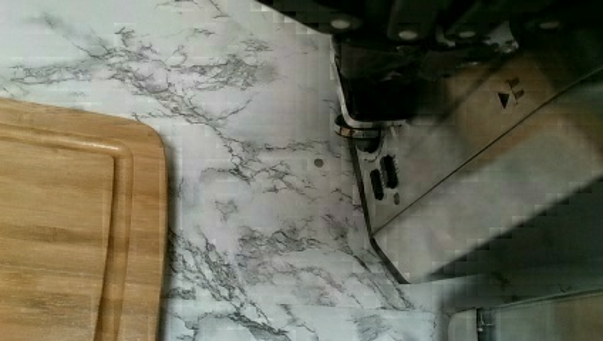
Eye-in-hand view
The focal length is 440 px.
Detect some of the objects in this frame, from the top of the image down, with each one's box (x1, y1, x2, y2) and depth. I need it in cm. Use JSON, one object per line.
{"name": "wooden cutting board", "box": [0, 99, 166, 341], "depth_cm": 21.8}
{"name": "silver metal appliance", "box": [448, 290, 603, 341], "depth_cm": 15.6}

